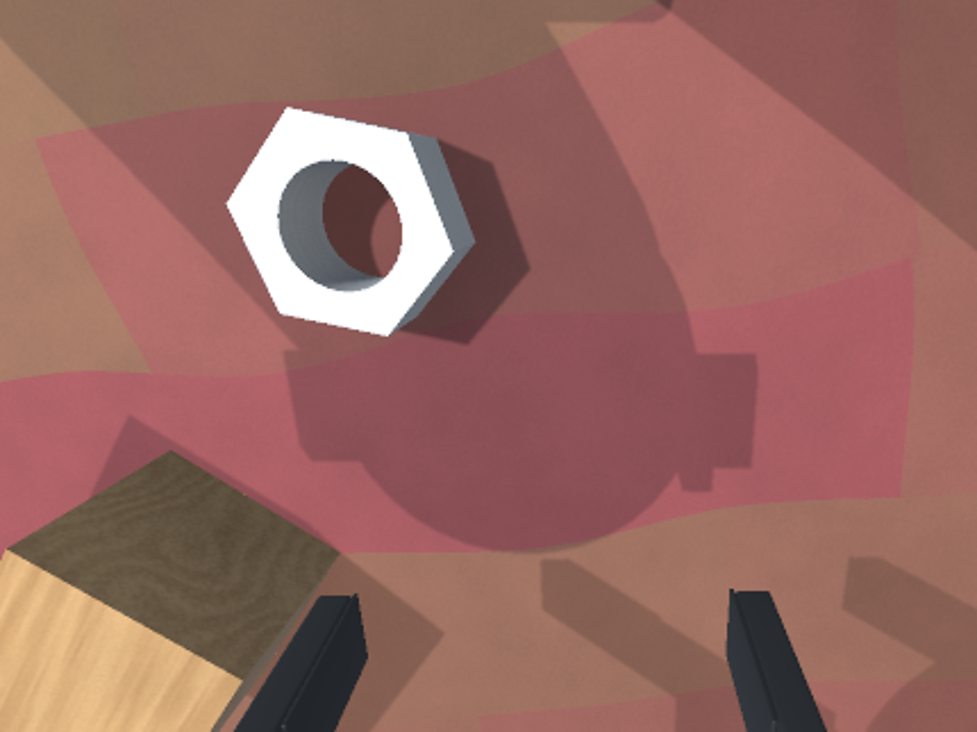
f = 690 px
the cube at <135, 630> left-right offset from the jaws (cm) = left by 8.0
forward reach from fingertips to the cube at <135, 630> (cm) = 0.6
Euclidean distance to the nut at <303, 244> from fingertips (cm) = 9.1
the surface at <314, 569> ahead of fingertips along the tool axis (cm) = 4.4
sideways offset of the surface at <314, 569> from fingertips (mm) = left by 61
